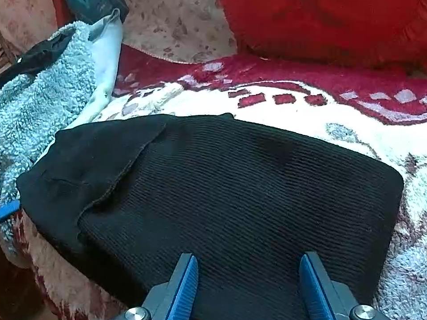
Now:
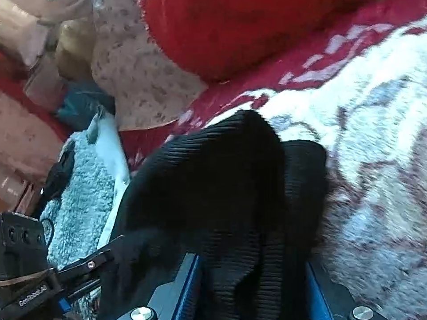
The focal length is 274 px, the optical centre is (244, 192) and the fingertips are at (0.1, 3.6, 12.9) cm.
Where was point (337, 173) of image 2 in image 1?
[403, 209]
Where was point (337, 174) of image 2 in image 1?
[403, 210]
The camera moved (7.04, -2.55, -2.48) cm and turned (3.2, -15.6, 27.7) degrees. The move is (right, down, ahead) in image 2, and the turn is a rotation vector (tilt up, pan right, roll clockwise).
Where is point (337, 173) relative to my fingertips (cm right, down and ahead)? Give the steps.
In image 1: (403, 209)
Lens distortion: too large to triangulate
Depth ~ 13.4 cm
Right of the camera ~ 4.8 cm
Down from the camera ~ -0.9 cm
Offset = (right, down, depth) - fingertips = (4.8, -0.9, 13.4) - (0.1, 3.6, 12.9) = (4.7, -4.5, 0.5) cm
Between the fingers? no
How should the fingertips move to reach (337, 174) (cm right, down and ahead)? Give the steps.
In image 1: (403, 210)
Lens distortion: too large to triangulate
Depth ~ 13.4 cm
Right of the camera ~ 4.8 cm
Down from the camera ~ -0.9 cm
Offset = (right, down, depth) - fingertips = (4.8, -0.9, 13.4) - (0.1, 3.6, 12.9) = (4.7, -4.5, 0.5) cm
Between the fingers? no
